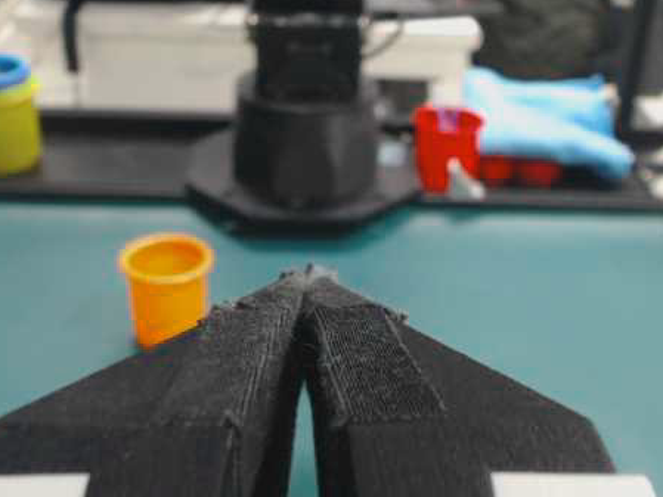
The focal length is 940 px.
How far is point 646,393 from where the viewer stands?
617 mm

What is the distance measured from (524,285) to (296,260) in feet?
0.588

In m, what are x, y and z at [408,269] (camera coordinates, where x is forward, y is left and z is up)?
(0.745, -0.061, -0.016)

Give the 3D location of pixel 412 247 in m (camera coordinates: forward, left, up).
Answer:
(0.776, -0.067, 0.001)

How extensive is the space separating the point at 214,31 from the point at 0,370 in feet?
2.686

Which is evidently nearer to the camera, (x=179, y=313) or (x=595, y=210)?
(x=179, y=313)

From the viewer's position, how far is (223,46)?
1347 millimetres

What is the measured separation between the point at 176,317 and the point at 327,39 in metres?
0.252

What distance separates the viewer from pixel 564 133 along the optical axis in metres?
0.878

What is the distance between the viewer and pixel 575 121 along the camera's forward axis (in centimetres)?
103.3

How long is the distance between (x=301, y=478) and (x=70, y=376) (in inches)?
17.44

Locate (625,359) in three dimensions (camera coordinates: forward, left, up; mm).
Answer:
(650, -202, -76)

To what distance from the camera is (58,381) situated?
106mm

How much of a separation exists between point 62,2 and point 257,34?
731 millimetres

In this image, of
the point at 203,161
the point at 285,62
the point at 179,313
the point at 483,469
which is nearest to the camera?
the point at 483,469

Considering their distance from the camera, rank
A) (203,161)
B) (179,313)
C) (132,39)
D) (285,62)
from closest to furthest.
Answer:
1. (179,313)
2. (285,62)
3. (203,161)
4. (132,39)

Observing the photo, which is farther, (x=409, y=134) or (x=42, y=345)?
(x=409, y=134)

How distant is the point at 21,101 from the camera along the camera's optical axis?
0.835 m

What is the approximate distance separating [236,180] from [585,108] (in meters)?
0.450

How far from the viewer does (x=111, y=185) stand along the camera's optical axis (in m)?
0.826

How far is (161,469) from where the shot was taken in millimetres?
95

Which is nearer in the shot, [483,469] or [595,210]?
[483,469]

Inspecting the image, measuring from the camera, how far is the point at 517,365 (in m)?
0.112
